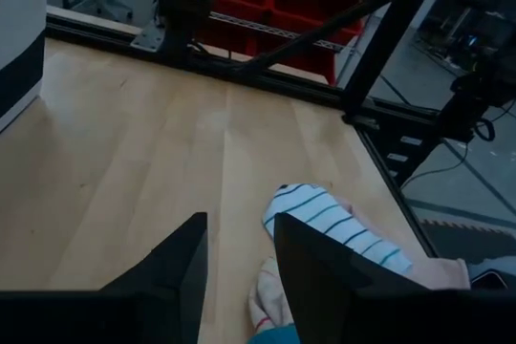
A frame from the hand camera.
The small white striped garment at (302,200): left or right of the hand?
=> right
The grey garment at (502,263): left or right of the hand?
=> right
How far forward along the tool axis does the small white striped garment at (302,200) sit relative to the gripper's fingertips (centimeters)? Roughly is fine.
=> 21 cm
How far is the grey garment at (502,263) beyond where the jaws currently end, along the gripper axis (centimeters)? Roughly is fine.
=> 17 cm
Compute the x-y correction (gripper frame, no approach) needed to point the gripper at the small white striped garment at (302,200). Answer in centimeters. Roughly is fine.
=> 8 cm to the right and 9 cm down
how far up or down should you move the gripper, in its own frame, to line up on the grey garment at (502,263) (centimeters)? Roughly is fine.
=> 14 cm down
